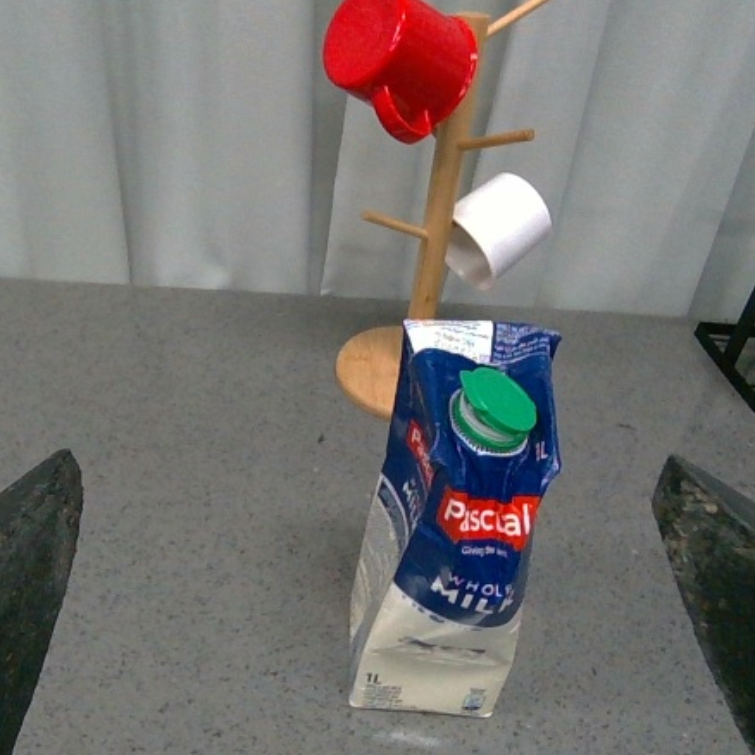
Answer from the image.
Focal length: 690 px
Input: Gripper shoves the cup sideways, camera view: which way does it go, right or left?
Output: Right.
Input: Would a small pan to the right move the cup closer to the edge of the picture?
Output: No.
